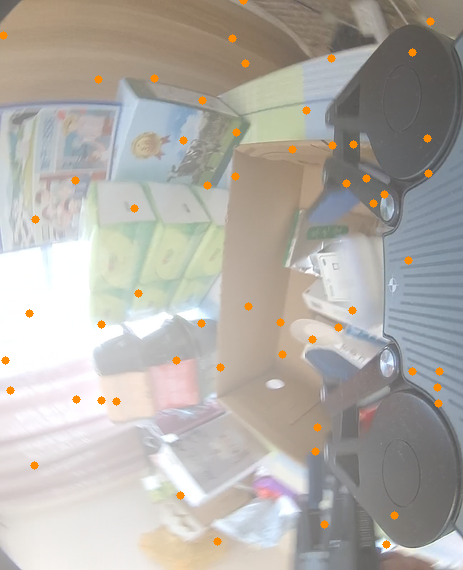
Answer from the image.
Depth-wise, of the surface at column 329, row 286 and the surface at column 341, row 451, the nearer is the surface at column 341, row 451.
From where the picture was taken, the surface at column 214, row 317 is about 21.8 inches away.
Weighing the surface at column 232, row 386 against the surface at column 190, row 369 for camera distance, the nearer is the surface at column 232, row 386.
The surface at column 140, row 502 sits 51.7 inches from the camera.
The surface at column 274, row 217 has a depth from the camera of 12.8 inches.
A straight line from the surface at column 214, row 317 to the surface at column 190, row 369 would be 5.2 inches long.
